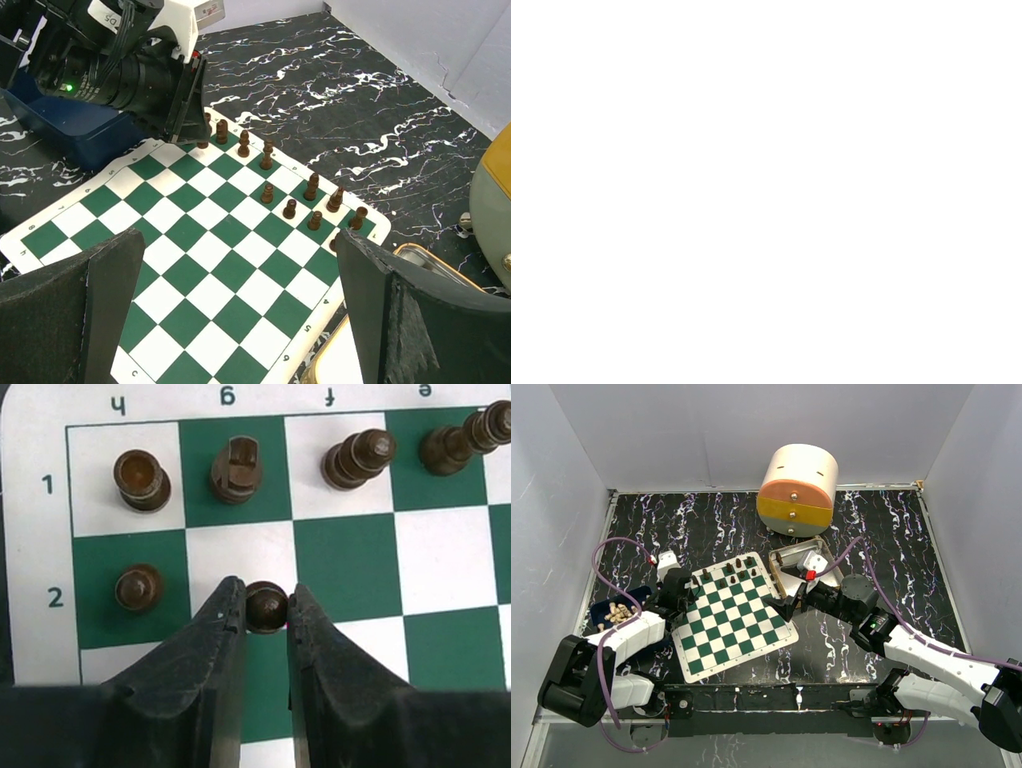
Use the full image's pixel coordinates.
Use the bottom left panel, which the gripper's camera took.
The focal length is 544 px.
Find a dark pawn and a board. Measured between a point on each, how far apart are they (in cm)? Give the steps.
Dark pawn: at (265, 611), depth: about 14.8 cm
Board: at (455, 564), depth: about 19.6 cm
Difference in the image plane: about 6.9 cm
Depth difference = 19.6 - 14.8 = 4.8 cm
Distance = sqrt(difference in the image plane^2 + depth difference^2) = sqrt(6.9^2 + 4.8^2) = 8.4 cm
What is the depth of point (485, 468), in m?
0.201
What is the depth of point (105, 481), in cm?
18.1
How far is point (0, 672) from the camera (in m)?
0.173
